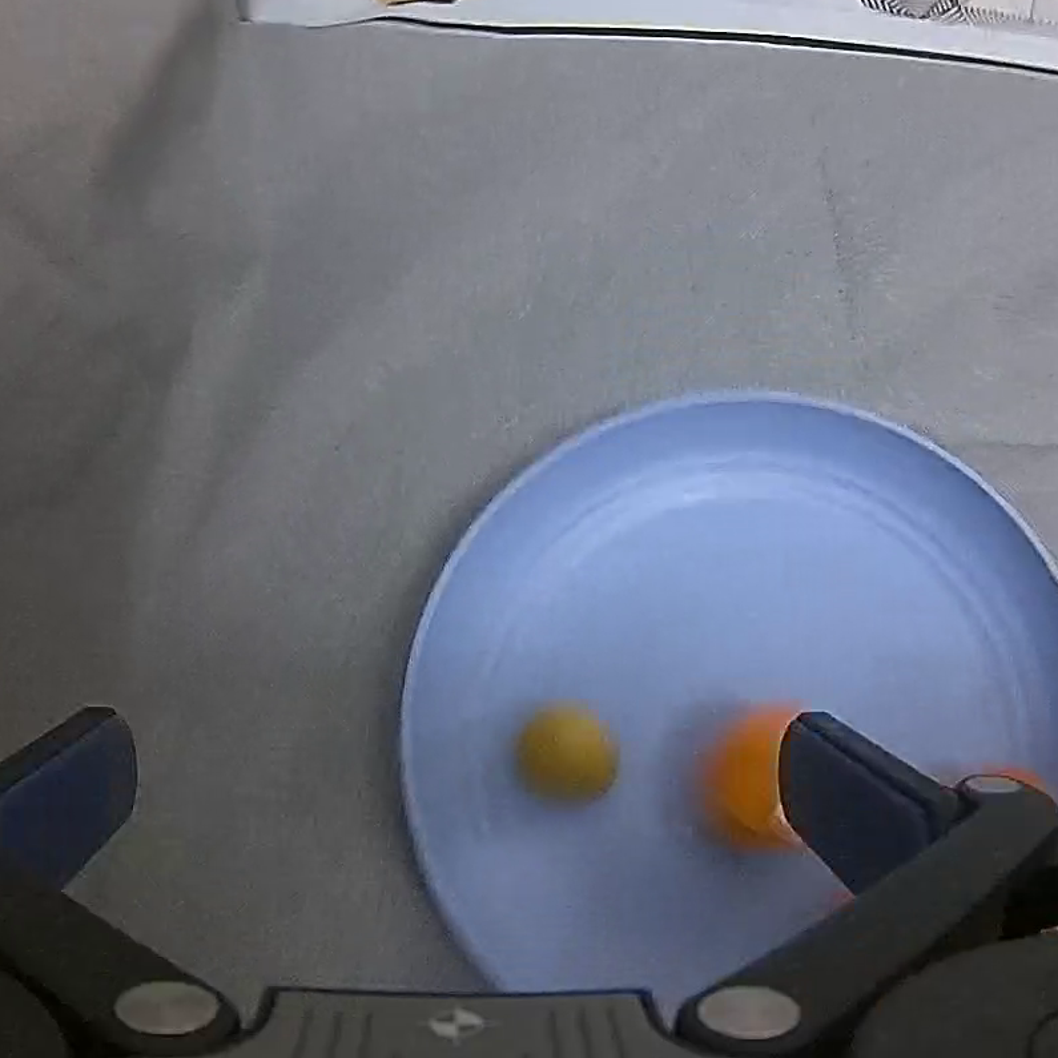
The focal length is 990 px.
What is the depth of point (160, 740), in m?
0.27
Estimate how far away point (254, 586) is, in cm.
29.5
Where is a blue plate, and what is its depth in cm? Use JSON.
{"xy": [695, 560], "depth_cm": 28.1}
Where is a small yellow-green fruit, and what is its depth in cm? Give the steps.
Pixel: (562, 753)
Edges: (517, 753), (616, 753)
Apparent size = 616 − 517 = 99 px
Physical size ≈ 2.6 cm
Distance = focal length × physical size ÷ apparent size = 990 × 2.6 ÷ 99 = 26.0 cm
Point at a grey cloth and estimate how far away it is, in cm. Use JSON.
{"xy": [119, 338], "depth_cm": 27.9}
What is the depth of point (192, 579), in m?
0.30
